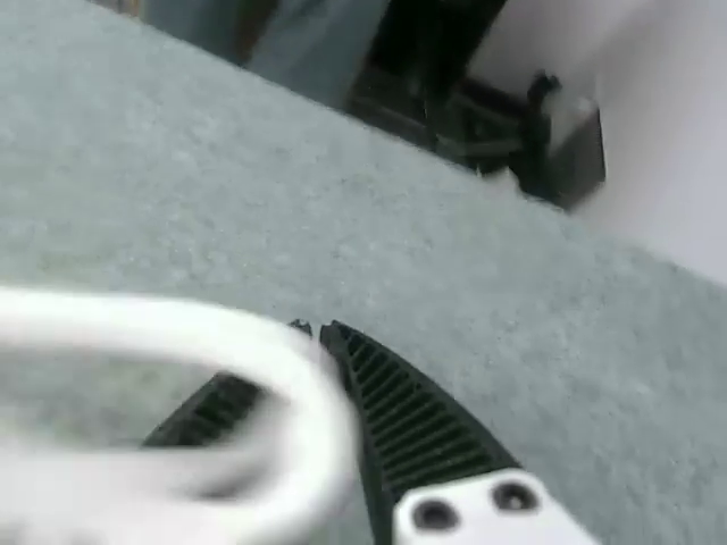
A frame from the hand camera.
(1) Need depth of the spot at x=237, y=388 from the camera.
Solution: ~10.5 cm
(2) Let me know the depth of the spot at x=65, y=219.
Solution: ~31.7 cm
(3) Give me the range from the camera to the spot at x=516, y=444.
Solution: ~33.1 cm
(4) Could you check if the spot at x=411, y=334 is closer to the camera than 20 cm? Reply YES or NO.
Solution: NO
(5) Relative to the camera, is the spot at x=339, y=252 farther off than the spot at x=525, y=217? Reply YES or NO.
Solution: NO
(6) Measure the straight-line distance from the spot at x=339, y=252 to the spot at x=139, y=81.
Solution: ~20.2 cm
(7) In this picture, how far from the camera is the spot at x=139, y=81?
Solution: ~39.3 cm
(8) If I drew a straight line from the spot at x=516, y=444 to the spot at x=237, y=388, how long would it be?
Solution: ~27.4 cm
